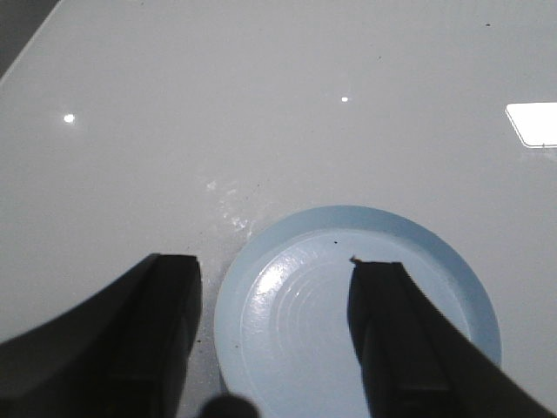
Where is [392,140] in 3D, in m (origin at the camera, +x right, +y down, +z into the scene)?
(0.112, -0.049, 0.426)

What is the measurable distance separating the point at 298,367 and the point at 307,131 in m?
0.24

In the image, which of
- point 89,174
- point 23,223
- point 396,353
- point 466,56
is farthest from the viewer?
point 466,56

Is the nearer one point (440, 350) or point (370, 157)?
point (440, 350)

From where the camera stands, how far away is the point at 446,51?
0.53 m

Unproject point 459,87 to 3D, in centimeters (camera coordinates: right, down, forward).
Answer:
(20.1, -11.4, 47.9)

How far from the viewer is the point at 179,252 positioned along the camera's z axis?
0.35m

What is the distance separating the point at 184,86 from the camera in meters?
0.50

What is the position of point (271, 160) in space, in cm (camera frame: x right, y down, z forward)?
(-0.7, -2.8, 41.3)

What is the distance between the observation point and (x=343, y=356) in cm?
28.6

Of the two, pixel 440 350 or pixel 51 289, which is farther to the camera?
pixel 51 289

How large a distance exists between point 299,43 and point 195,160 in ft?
0.78

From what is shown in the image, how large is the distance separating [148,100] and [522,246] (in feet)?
1.30

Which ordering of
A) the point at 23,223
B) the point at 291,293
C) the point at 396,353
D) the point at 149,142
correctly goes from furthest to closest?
the point at 149,142
the point at 23,223
the point at 291,293
the point at 396,353

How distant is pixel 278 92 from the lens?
1.598 ft

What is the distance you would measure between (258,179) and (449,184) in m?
0.17

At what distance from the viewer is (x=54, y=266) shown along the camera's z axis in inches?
13.44

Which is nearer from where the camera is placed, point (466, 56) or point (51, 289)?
point (51, 289)

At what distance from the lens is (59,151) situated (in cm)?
43.2

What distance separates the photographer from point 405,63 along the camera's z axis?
0.52m

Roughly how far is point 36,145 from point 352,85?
1.127 ft

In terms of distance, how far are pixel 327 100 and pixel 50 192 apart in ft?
0.96

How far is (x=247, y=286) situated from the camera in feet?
1.06
